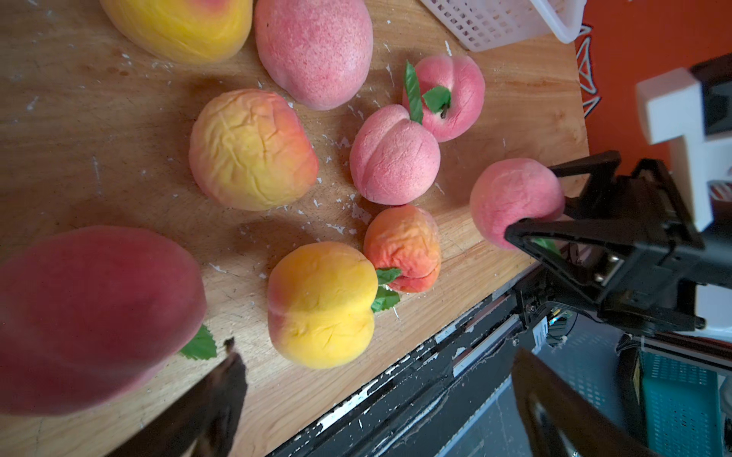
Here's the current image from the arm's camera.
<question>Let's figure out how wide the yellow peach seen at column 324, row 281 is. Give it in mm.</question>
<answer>65 mm</answer>
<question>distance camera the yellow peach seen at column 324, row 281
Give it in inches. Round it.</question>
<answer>6 in</answer>
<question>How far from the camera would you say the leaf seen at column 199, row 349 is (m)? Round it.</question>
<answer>0.15 m</answer>
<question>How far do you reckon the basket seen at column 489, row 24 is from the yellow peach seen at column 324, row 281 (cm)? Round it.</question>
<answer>30 cm</answer>
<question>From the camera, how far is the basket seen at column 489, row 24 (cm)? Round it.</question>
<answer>27 cm</answer>
